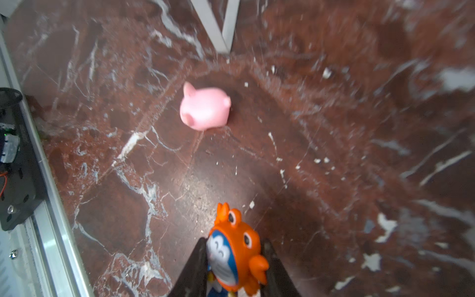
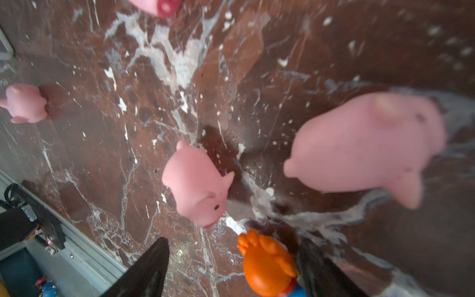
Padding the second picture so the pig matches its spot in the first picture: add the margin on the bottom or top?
bottom

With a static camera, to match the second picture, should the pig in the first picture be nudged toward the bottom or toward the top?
toward the bottom

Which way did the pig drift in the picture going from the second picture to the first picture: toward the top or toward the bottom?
toward the top

